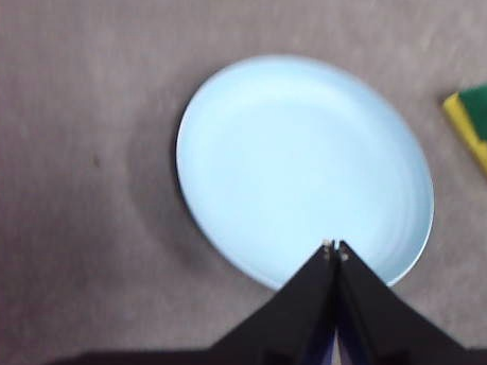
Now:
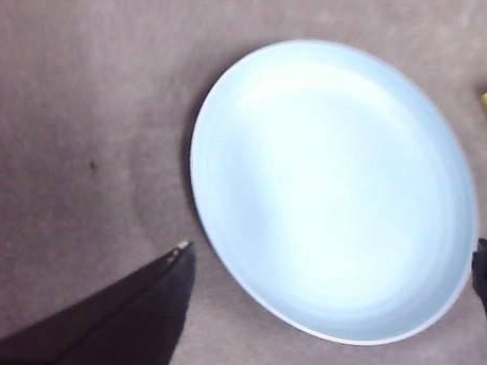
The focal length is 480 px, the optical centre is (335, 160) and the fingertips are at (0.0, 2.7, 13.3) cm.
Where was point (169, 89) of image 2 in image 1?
[159, 99]
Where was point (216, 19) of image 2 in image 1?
[202, 45]
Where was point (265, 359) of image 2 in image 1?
[244, 316]
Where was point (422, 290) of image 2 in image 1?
[385, 262]
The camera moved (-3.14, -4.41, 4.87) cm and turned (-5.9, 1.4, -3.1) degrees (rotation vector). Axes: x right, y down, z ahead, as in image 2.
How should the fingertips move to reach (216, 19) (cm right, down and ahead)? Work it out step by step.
In image 1: (202, 45)
Lens distortion: small
Corrected for the turn = (202, 45) rotated by (5.9, -1.4, 3.1) degrees = (193, -18)
Parallax in y = -18 - 19 = -37 px
Pixels from centre = -18 - 160 = -178 px
Depth = (focal length * move down - pixels from centre * move ahead) / parallax = (480 * (-4.41) - (-178) * 4.87) / (-37) = (-2116.8 - (-866.86)) / (-37) = -1249.94 / (-37) = 33.8 cm
Right of the camera: about -8.3 cm
Down from the camera: about -9.8 cm
From the fingertips = (right, down, depth) - fingertips = (-8.3, -9.8, 33.8) - (0.0, 2.7, 13.3) = (-8.3, -12.5, 20.5) cm
Is that point where the fingertips would close? no
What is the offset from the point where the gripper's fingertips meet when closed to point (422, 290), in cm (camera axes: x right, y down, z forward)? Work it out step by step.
In image 1: (385, 262)
Lens distortion: small
Corrected for the turn = (385, 262) rotated by (5.9, -1.4, 3.1) degrees = (368, 213)
Parallax in y = 213 - 290 = -77 px
Pixels from centre = 213 - 160 = 53 px
Depth = (focal length * move down - pixels from centre * move ahead) / parallax = (480 * (-4.41) - 53 * 4.87) / (-77) = (-2116.8 - 258.11) / (-77) = -2374.91 / (-77) = 30.8 cm
Right of the camera = (x - centre x) * depth / focal length = (422 - 335) * 30.8 / 480 = 5.6 cm
Down from the camera = (y - centre y) * depth / focal length = (290 - 160) * 30.8 / 480 = 8.3 cm
From the fingertips = (right, down, depth) - fingertips = (5.6, 8.3, 30.8) - (0.0, 2.7, 13.3) = (5.6, 5.6, 17.5) cm
Is that point where the fingertips would close? no
